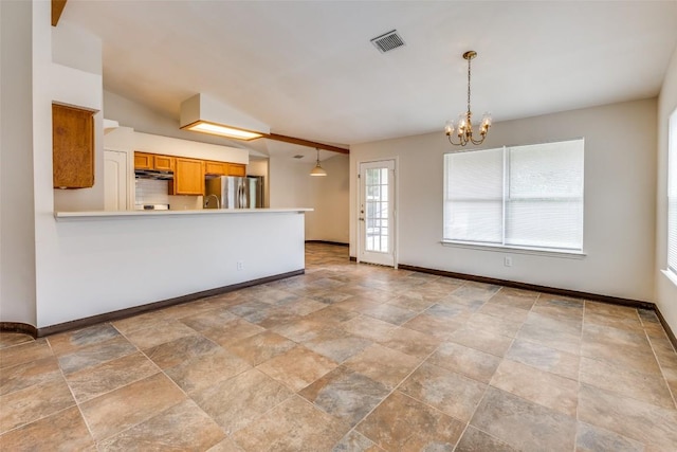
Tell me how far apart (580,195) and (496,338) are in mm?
2448

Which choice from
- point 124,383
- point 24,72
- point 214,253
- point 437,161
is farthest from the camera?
point 437,161

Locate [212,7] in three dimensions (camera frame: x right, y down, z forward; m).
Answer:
(-1.15, -1.99, 2.90)

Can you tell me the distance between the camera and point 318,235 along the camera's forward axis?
31.7ft

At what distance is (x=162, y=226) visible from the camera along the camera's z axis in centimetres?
368

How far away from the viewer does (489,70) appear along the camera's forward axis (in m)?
3.37

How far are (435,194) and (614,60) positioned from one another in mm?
2786

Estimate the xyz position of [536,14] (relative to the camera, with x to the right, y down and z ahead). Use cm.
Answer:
(158, -169, 254)

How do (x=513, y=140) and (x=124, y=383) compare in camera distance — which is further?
(x=513, y=140)

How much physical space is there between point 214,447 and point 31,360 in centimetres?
196

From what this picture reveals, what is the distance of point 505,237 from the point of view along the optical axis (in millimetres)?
4711

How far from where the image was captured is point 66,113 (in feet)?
10.2

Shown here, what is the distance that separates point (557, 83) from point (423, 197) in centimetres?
252

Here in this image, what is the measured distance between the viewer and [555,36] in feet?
9.03

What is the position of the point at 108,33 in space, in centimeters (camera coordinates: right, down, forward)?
(-255, -214, 353)

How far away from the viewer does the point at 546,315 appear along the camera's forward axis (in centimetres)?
345

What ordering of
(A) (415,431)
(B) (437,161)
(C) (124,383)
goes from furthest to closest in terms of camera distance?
(B) (437,161)
(C) (124,383)
(A) (415,431)

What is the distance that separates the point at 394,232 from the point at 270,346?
3797 millimetres

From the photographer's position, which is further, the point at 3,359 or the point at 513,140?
the point at 513,140

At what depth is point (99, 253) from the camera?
320 cm

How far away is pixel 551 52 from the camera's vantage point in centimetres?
297

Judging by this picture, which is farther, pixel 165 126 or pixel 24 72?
pixel 165 126

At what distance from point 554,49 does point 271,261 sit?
13.9ft
